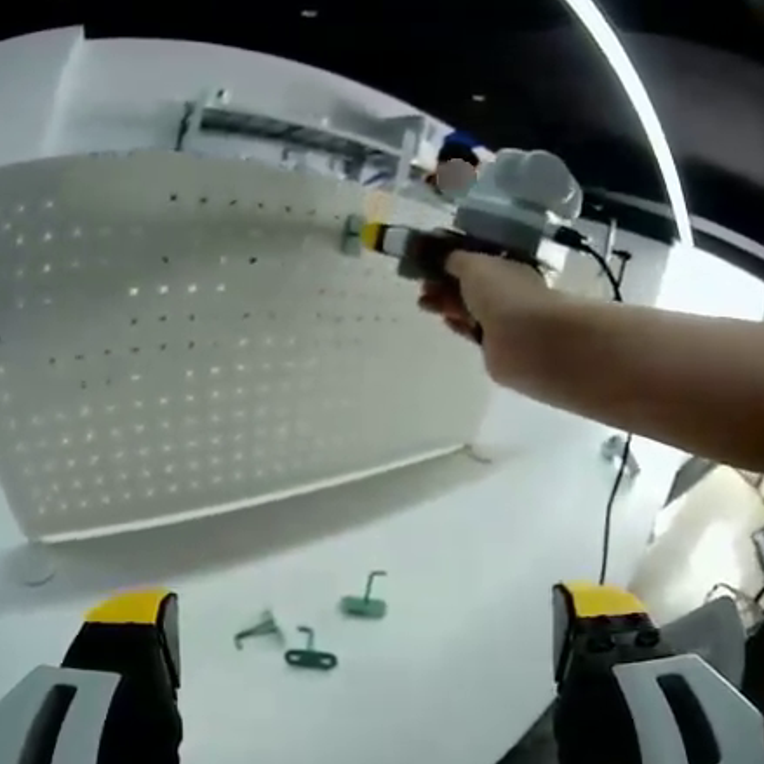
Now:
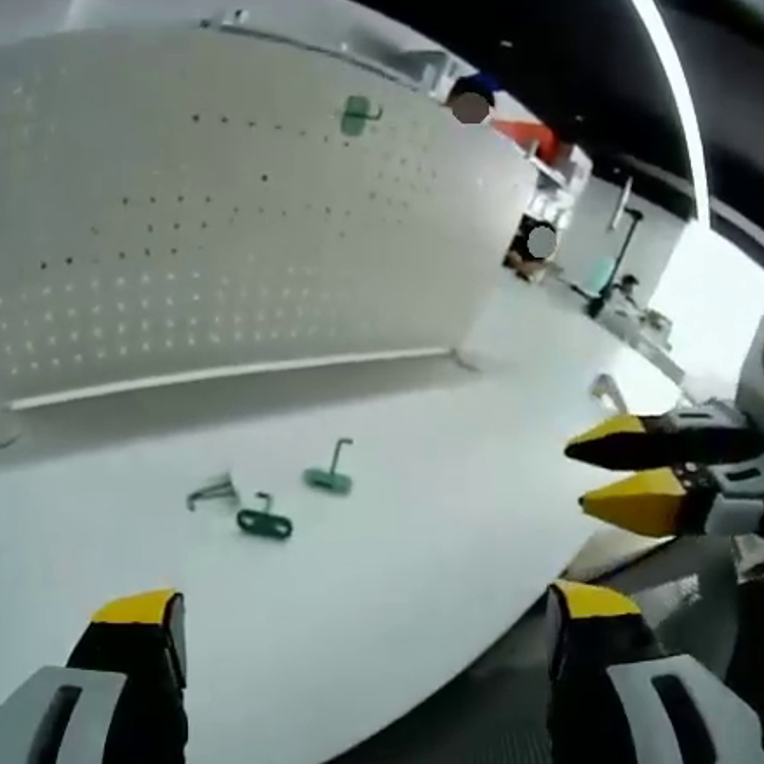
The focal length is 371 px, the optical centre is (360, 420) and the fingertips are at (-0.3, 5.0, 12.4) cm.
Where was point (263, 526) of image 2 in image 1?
[309, 660]
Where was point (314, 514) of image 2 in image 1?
[355, 644]
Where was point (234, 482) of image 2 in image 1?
[276, 620]
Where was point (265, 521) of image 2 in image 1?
[310, 656]
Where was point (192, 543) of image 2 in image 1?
[243, 681]
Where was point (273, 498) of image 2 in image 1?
[314, 631]
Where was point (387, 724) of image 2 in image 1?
out of view
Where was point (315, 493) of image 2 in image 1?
[353, 622]
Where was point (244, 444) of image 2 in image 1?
[280, 578]
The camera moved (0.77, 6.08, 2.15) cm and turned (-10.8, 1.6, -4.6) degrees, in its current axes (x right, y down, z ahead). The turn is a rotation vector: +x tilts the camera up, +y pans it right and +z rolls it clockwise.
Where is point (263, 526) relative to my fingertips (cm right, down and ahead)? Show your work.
Match in image 1: (309, 660)
Lens distortion: too large to triangulate
Estimated depth ≈ 26.8 cm
Right of the camera ≈ -7.4 cm
Down from the camera ≈ 8.1 cm
From the fingertips = (right, down, depth) - fingertips = (-7.4, 8.1, 26.8) - (-0.3, 5.0, 12.4) = (-7.1, 3.1, 14.4) cm
Between the fingers? no
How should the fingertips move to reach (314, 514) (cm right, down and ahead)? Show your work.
Match in image 1: (355, 644)
Lens distortion: too large to triangulate
Estimated depth ≈ 30.5 cm
Right of the camera ≈ -4.0 cm
Down from the camera ≈ 8.0 cm
From the fingertips = (right, down, depth) - fingertips = (-4.0, 8.0, 30.5) - (-0.3, 5.0, 12.4) = (-3.7, 3.0, 18.1) cm
Between the fingers? no
